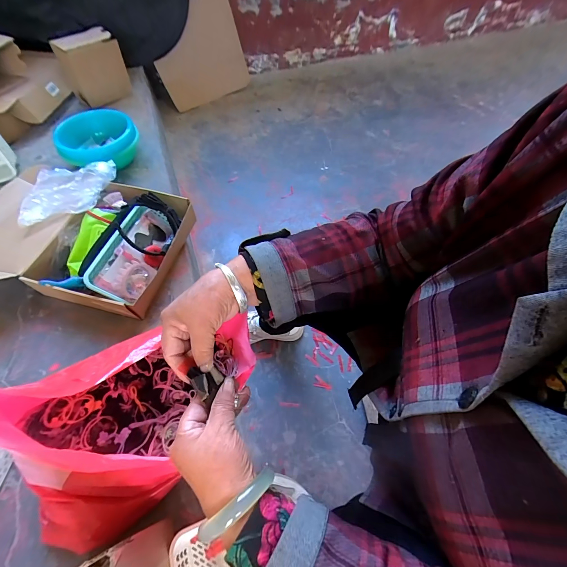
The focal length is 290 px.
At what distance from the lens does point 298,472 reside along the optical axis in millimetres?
677

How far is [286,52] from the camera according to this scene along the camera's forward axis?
1.693m

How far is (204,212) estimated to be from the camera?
1125 mm

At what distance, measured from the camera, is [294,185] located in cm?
119.9

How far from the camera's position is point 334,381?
0.783 meters

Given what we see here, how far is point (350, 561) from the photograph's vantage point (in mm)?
223

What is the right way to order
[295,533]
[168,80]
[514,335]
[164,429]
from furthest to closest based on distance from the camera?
[168,80]
[164,429]
[295,533]
[514,335]

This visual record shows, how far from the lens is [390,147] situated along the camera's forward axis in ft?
4.536

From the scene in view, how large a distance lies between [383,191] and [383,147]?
38.4 cm

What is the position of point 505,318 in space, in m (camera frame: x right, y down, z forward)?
(0.156, 0.025, 0.202)

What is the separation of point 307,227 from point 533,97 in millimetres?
1459

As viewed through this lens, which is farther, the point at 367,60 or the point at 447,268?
the point at 367,60

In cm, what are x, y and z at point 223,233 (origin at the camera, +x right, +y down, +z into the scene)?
(-22.6, -18.9, 108.0)

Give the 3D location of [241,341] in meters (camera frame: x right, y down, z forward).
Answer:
(-0.079, 0.109, 0.534)

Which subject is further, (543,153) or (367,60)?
(367,60)

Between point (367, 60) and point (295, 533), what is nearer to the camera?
point (295, 533)

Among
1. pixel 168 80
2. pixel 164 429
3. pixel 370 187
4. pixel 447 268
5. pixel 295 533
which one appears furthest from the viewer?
pixel 168 80

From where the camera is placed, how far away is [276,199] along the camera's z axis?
1168mm

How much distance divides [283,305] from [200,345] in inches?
4.02

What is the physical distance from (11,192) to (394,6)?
1.916 meters

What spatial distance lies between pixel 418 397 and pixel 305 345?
59.2 centimetres

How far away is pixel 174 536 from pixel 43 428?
26.7 cm

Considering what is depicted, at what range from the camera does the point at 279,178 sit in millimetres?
1228
